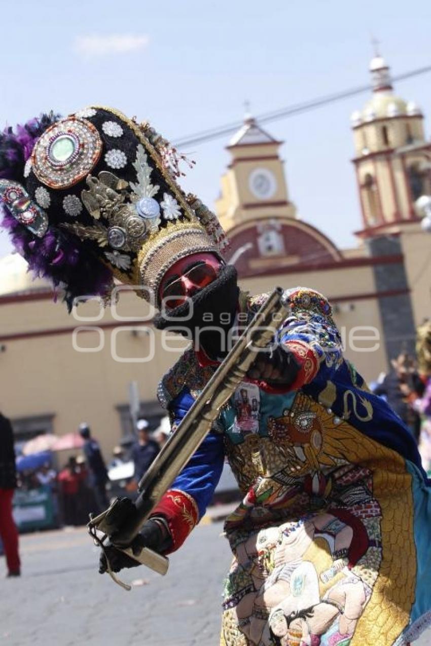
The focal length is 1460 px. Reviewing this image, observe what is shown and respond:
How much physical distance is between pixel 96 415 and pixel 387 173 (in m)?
18.7

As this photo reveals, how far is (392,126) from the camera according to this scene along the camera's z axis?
5234 centimetres

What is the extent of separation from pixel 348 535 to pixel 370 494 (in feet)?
0.41

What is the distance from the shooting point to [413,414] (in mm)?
14930

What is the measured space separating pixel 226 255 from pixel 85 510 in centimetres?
2180

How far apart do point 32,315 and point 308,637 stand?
34.3 meters

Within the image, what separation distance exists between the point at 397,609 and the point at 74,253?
4.10 ft

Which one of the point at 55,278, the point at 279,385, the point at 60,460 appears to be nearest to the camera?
the point at 279,385

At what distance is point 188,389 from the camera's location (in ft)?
12.8

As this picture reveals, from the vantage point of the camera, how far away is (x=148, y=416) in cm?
3712

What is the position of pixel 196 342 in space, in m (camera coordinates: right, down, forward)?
(-0.05, 0.05, 3.65)

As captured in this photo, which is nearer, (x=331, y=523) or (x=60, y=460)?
(x=331, y=523)

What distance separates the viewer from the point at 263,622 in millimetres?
3738

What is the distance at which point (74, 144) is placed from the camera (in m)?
3.79

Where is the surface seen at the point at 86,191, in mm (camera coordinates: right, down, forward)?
(-336, -343, 3803)

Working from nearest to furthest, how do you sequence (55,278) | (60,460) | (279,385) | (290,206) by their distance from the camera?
(279,385) → (55,278) → (60,460) → (290,206)

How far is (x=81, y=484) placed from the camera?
25.4 meters

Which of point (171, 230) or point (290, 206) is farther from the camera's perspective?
point (290, 206)

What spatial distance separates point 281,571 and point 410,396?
38.2 ft

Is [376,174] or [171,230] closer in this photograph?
[171,230]

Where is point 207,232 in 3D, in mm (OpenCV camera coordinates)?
(-22, -238, 3840)

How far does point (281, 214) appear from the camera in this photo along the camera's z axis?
4684 centimetres

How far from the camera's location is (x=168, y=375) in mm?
3953
